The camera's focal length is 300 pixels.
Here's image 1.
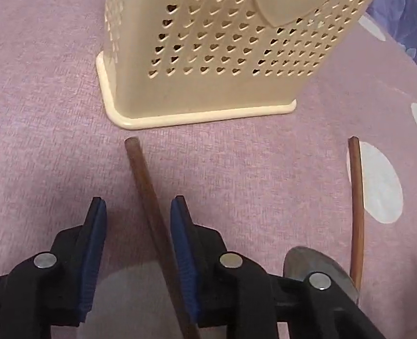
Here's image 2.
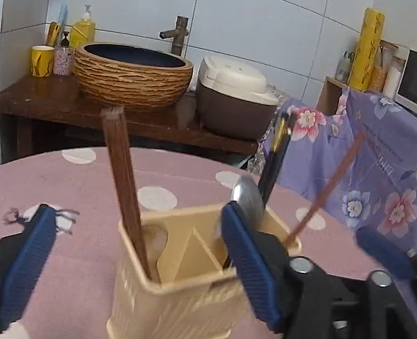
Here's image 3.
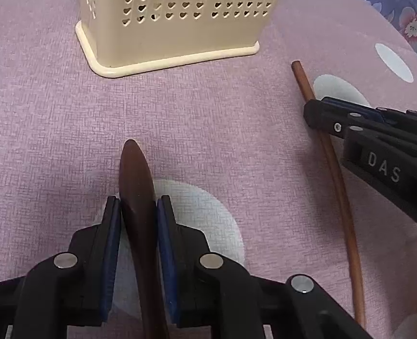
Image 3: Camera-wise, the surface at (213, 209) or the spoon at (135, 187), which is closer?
The spoon at (135, 187).
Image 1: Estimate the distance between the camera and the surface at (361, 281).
15.8 centimeters.
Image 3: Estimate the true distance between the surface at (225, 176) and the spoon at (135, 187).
5.2 centimeters.
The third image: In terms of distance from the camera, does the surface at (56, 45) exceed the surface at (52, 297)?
Yep.
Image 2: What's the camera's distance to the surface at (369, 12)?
99.8 centimeters.
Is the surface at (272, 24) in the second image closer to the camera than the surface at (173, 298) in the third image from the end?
Nope.
